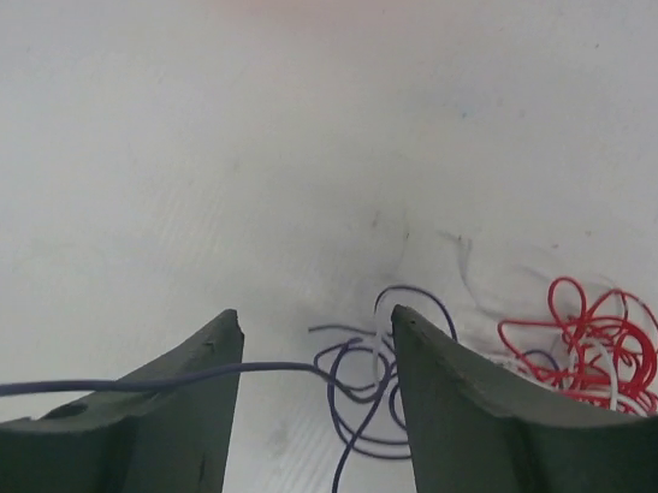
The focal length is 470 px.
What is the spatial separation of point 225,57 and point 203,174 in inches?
2.54

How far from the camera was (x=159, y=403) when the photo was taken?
77mm

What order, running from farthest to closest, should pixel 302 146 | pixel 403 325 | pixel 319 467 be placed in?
pixel 302 146 > pixel 319 467 > pixel 403 325

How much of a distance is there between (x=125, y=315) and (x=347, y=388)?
11.9cm

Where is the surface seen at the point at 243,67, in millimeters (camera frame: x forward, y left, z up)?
(249, 45, 94)

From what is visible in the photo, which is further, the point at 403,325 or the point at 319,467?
the point at 319,467

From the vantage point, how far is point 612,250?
222 millimetres

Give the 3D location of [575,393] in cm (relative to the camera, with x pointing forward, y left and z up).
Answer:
(21.5, -11.4, -6.8)

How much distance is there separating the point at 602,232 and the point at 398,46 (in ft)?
0.446

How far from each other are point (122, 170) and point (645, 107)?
265mm

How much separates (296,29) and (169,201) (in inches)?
4.42

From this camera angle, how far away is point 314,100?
0.244m

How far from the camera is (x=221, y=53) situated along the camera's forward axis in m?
0.251

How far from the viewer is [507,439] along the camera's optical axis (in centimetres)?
6.1

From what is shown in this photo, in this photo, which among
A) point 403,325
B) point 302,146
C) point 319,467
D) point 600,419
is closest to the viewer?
point 600,419

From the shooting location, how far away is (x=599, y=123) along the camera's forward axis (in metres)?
0.230

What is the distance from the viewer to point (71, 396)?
236 mm

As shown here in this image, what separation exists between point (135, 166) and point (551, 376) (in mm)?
233

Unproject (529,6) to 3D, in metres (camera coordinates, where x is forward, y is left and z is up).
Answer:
(0.241, -0.101, 0.121)

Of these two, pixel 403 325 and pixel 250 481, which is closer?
pixel 403 325

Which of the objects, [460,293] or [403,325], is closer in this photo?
[403,325]

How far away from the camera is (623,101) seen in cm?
23.1

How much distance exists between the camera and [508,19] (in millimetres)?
241
